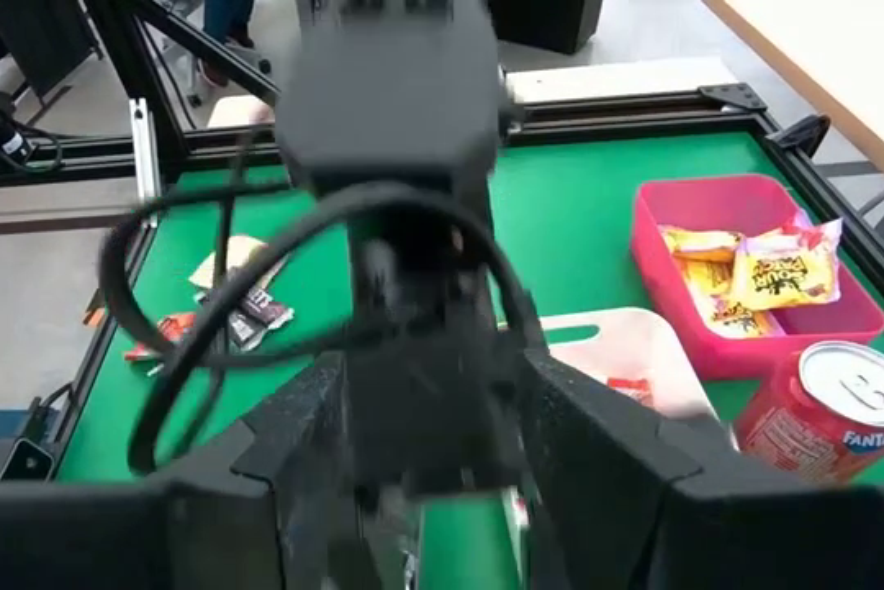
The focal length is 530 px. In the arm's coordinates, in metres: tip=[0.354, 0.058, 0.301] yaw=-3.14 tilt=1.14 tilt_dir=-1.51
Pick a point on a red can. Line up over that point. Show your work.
Red can: at (822, 418)
Where the gripper would land: (433, 459)
Error right in the picture ~ 0.212 m
Error up in the picture ~ 0.090 m
Picture right, in the arm's axes = (cos(yaw), sin(yaw)) = (cos(-3.14), sin(-3.14)) = (-1.000, -0.002)
Picture up, in the arm's axes = (-sin(yaw), cos(yaw)) = (0.002, -1.000)
Move = error right * picture right + error up * picture up = 0.212 * (-1.000, -0.002) + 0.090 * (0.002, -1.000) = (-0.212, -0.090) m
Goal = tip + move = (0.354, 0.058) + (-0.212, -0.090) = (0.142, -0.032) m
Distance to move = sqrt((-0.212)**2 + (-0.090)**2) = 0.230 m
Lined up to begin with (within 0.02 m)? 0.230 >= 0.02, so no
